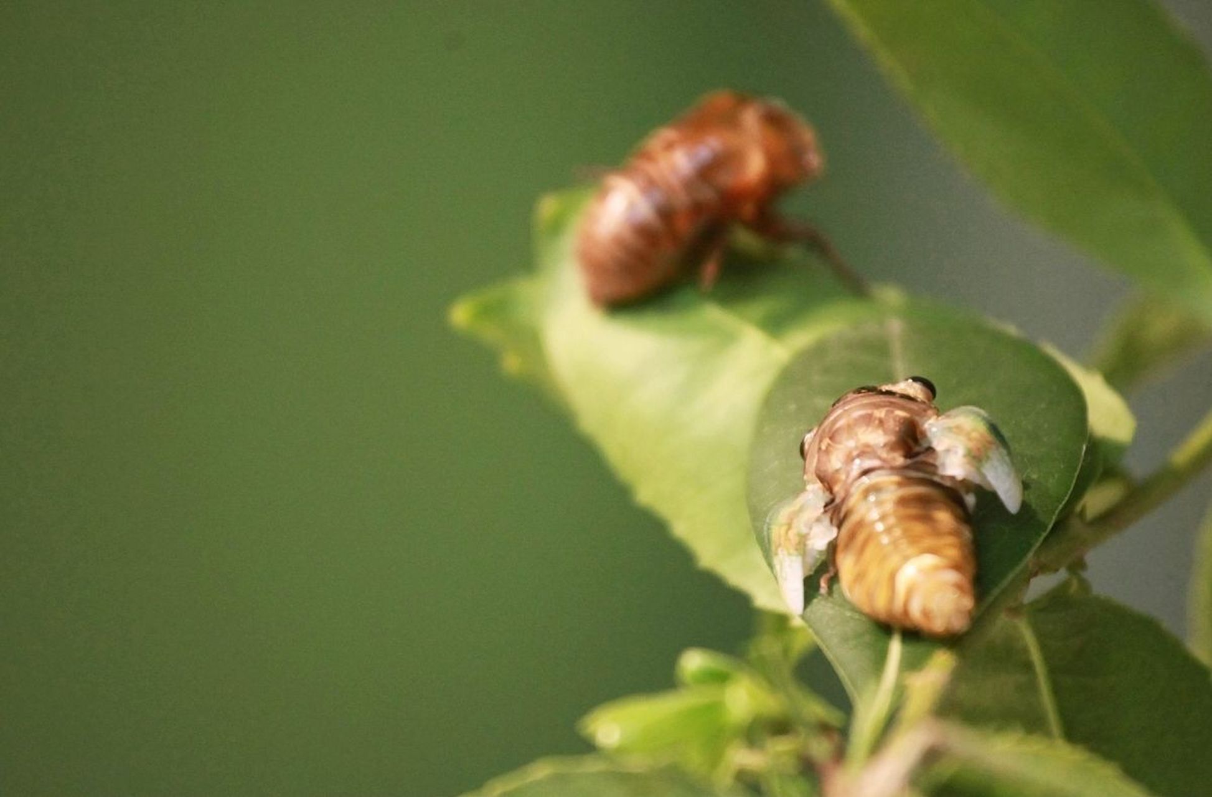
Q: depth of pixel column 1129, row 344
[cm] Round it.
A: 20 cm.
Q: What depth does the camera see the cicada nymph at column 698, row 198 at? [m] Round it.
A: 0.21 m.
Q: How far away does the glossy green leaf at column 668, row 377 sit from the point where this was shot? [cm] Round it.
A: 18 cm.
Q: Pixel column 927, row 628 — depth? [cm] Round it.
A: 13 cm.
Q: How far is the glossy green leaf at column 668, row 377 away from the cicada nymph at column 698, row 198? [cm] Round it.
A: 4 cm.
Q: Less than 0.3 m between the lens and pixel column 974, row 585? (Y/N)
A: Y.
